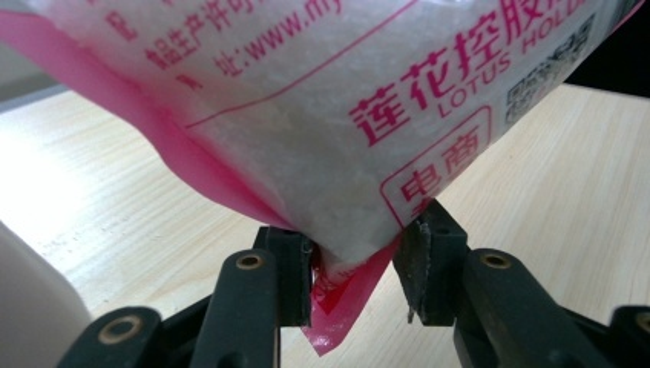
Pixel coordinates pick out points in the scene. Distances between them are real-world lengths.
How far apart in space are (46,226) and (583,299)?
298mm

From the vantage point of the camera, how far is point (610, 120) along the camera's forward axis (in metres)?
0.263

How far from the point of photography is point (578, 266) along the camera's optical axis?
164 mm

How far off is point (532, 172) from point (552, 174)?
0.012 metres

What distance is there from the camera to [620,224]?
7.16 inches

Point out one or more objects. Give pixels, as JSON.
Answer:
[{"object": "bag", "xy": [330, 100]}]

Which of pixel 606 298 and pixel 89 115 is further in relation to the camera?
pixel 89 115

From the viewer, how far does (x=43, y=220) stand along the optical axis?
0.694ft

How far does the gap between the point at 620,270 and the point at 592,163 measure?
93 millimetres

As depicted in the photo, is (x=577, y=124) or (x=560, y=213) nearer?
(x=560, y=213)

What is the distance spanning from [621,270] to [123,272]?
252 millimetres

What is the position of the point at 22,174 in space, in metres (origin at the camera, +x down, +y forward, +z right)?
(-0.008, 0.252, -0.231)

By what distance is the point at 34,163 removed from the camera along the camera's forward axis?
0.863 feet

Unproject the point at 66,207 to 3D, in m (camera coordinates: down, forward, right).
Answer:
(0.016, 0.219, -0.172)

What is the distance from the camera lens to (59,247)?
0.193 m

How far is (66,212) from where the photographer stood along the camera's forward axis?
216 millimetres

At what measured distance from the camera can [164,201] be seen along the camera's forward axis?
0.219 m

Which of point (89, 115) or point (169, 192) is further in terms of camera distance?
point (89, 115)
